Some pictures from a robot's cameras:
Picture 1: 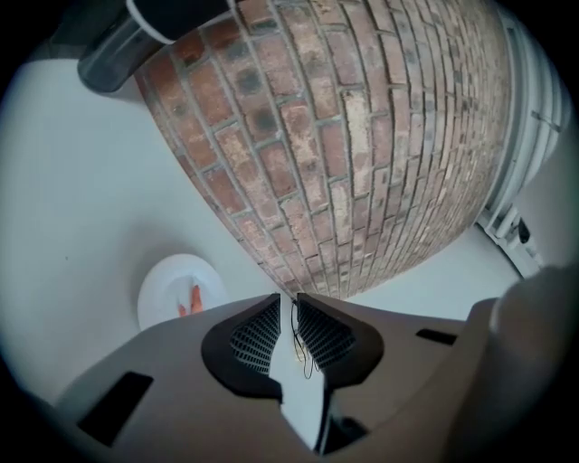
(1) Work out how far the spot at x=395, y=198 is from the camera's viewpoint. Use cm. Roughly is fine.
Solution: Looks like 33 cm.
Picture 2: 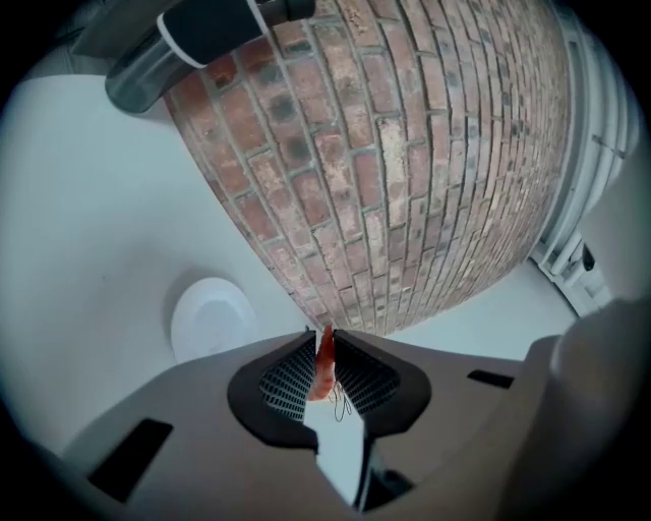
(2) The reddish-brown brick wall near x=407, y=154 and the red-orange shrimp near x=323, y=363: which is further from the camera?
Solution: The reddish-brown brick wall is the farther one.
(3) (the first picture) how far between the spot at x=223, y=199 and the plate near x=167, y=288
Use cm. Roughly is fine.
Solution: Around 19 cm.
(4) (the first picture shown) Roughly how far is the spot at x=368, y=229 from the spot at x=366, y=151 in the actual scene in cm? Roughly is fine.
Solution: ~24 cm
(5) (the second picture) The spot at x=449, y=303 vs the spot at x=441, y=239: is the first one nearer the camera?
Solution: no
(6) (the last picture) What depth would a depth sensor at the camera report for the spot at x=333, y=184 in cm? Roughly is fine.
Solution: That's 26 cm.
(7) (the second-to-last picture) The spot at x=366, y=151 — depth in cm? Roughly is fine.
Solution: Somewhere near 24 cm.
